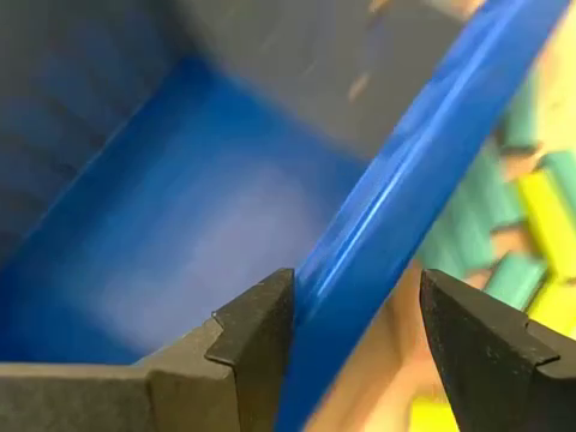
Give me the depth of the surface at (317, 335).
a) 9.5 centimetres
b) 1.1 centimetres
c) 4.6 centimetres
d) 2.2 centimetres
Answer:
a
How far does the camera sit from the surface at (429, 205)?
a) 1.0 centimetres
b) 4.8 centimetres
c) 10.3 centimetres
d) 2.2 centimetres
Answer:
c
does the camera sit more than 10 centimetres from the surface at (222, 264)
a) No
b) Yes
Answer:
b
camera-to-surface at (571, 216) minus camera-to-surface at (317, 313)?
a) 26.7 centimetres
b) 13.5 centimetres
c) 52.8 centimetres
Answer:
b
Along the viewing direction, how far away is the surface at (221, 351)?
a) 9.3 centimetres
b) 6.2 centimetres
c) 4.2 centimetres
d) 13.9 centimetres
Answer:
b
What depth would a depth sensor at the camera report for the surface at (77, 22)?
a) 23.4 centimetres
b) 41.4 centimetres
Answer:
a
Roughly how far is the surface at (317, 313) from the surface at (317, 335) in the actual scene?
Answer:
0.5 centimetres
